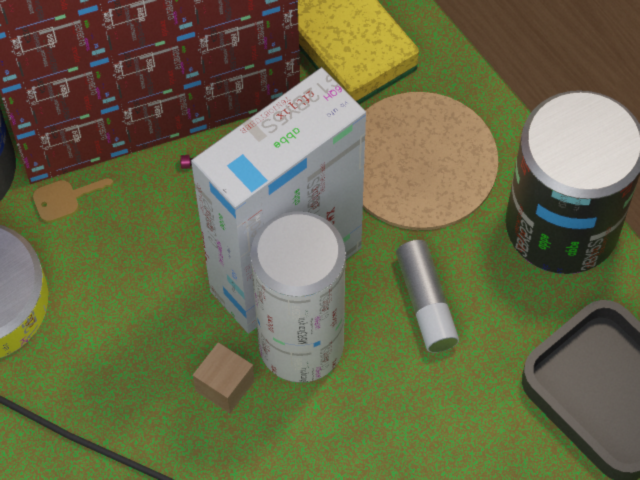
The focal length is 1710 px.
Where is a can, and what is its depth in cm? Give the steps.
Location: (299, 295)
Opposite edges: (254, 297), (344, 297)
Size in the image = 344 − 254 = 90 px
Real size ≈ 5.2 cm
Distance from the camera = focal length × real size ÷ size in the image = 1710 × 5.2 ÷ 90 = 98.8 cm
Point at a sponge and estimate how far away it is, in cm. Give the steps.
Location: (355, 44)
Opposite edges: (317, 69), (385, 10)
Size in the image = √((385 − 317)² + (69 − 10)²) = 90 px
Real size ≈ 6.1 cm
Distance from the camera = focal length × real size ÷ size in the image = 1710 × 6.1 ÷ 90 = 115.9 cm
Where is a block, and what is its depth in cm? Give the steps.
Location: (223, 378)
Opposite edges: (202, 363), (245, 392)
Size in the image = √((245 − 202)² + (392 − 363)²) = 52 px
Real size ≈ 3.3 cm
Distance from the camera = focal length × real size ÷ size in the image = 1710 × 3.3 ÷ 52 = 108.5 cm
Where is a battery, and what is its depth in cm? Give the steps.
Location: (427, 296)
Opposite edges: (409, 242), (444, 349)
Size in the image = √((444 − 409)² + (349 − 242)²) = 113 px
Real size ≈ 7.2 cm
Distance from the camera = focal length × real size ÷ size in the image = 1710 × 7.2 ÷ 113 = 109.0 cm
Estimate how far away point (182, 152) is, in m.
1.138
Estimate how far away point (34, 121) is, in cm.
106.4
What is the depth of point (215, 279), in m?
1.060
